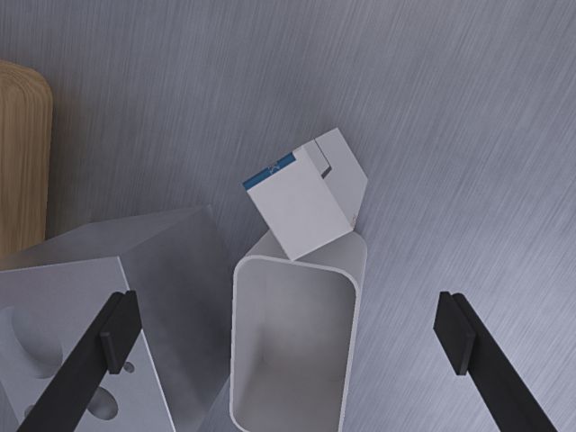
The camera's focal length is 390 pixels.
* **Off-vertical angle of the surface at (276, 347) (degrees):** 90°
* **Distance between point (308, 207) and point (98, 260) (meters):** 0.085 m
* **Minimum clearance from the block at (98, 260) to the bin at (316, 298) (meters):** 0.009 m
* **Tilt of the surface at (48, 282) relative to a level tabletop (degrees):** 0°
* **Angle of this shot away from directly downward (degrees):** 21°
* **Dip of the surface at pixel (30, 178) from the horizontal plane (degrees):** 90°
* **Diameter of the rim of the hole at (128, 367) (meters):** 0.005 m
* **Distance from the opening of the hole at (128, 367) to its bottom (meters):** 0.003 m
